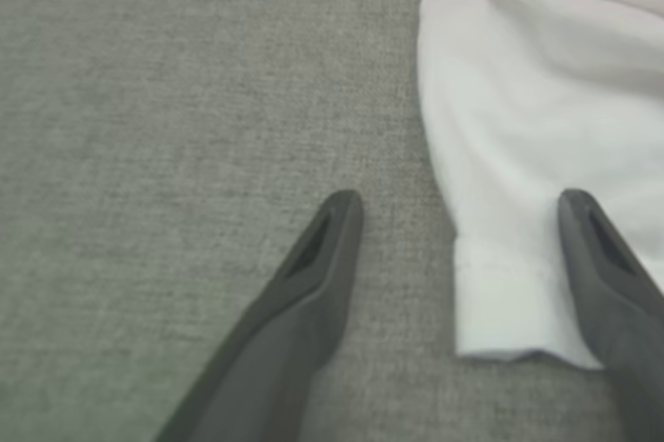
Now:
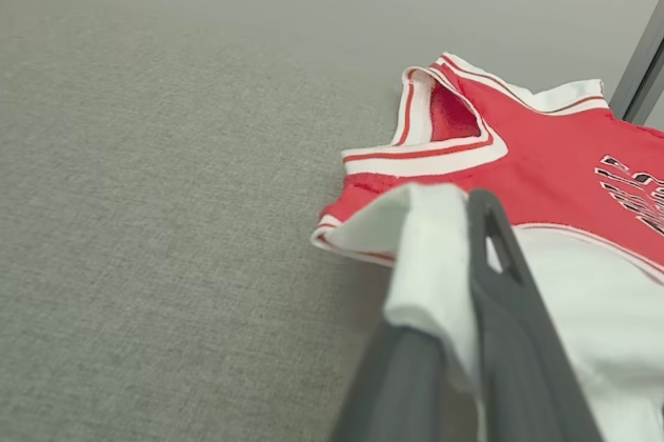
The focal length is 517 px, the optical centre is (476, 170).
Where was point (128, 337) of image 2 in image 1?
[32, 335]
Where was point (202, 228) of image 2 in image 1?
[150, 93]
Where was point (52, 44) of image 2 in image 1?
out of view
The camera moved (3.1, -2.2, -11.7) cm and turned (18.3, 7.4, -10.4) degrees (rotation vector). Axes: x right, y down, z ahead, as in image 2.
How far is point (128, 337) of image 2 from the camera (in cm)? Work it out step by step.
Same point in image 1: (32, 335)
Lens distortion: too large to triangulate
Depth by eye: about 18.3 cm
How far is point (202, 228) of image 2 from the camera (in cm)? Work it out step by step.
Same point in image 1: (150, 93)
Lens distortion: small
Without the rotation = (150, 93) rotated by (-18.3, -7.4, 10.4) degrees = (60, 190)
Disparity in x = 60 - 202 = -142 px
Pixels from centre = 60 - 476 = -416 px
Depth = (focal length * move right - pixels from centre * move ahead) / disparity = (517 * 3.1 - (-416) * (-11.7)) / (-142) = (1602.7 - 4867.2) / (-142) = -3264.5 / (-142) = 23.0 cm
